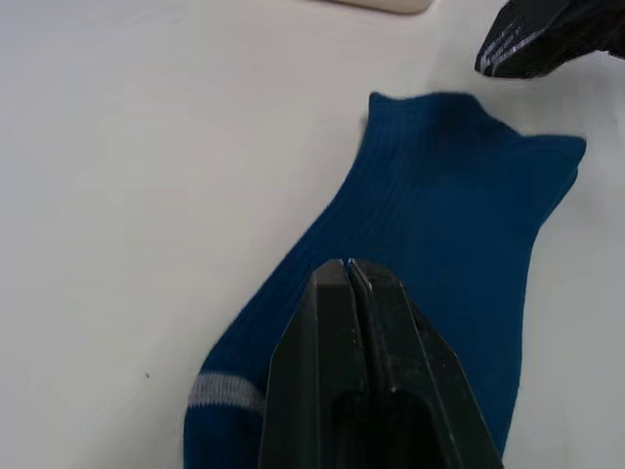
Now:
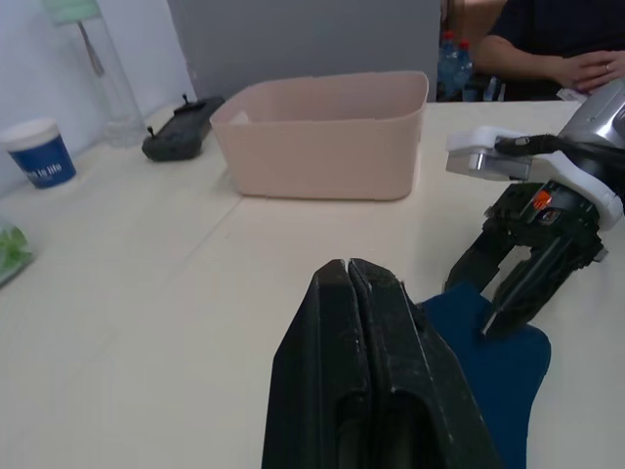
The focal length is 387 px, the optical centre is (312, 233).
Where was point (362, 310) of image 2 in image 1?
on the gripper
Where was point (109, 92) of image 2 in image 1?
out of view
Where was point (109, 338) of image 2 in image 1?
out of view
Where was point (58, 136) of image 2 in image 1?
out of view
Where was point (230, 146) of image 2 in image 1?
out of view
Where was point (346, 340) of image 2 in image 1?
on the gripper
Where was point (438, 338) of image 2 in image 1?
on the gripper
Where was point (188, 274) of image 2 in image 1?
[94, 50]
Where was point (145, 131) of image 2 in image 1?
out of view
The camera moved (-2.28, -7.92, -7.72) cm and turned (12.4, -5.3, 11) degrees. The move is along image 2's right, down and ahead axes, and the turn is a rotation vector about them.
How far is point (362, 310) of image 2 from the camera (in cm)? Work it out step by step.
Same point in image 1: it moves with the camera, so can't triangulate
Depth ≈ 7.0 cm
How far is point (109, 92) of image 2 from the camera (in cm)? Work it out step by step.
Same point in image 1: out of view, so can't triangulate
Depth ≈ 62.7 cm
